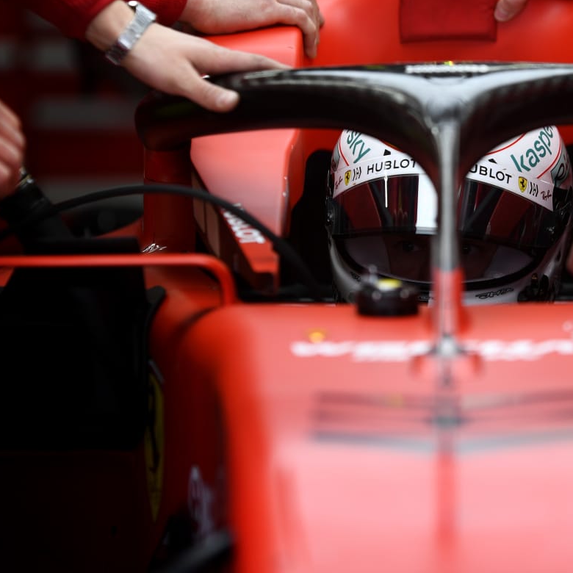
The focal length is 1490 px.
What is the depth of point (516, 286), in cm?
164.5
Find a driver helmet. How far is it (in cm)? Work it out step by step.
Location: (485, 218)
Edge pixels: (327, 216), (572, 220)
Size in the image = √((572 - 327)² + (220 - 216)²) = 245 px
Actual size ≈ 27.2 cm
Distance = focal length · actual size / size in the image = 1490 · 27.2 / 245 = 165.4 cm
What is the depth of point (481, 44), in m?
1.882
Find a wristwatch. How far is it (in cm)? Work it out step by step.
Location: (130, 33)
Edge pixels: (111, 62), (146, 7)
Size in the image = √((146 - 111)² + (62 - 7)²) = 65 px
Actual size ≈ 6.5 cm
Distance = focal length · actual size / size in the image = 1490 · 6.5 / 65 = 149.0 cm
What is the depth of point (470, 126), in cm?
131.6
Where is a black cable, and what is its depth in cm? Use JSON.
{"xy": [161, 187], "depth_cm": 135.6}
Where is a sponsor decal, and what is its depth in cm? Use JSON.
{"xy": [488, 350], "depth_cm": 116.7}
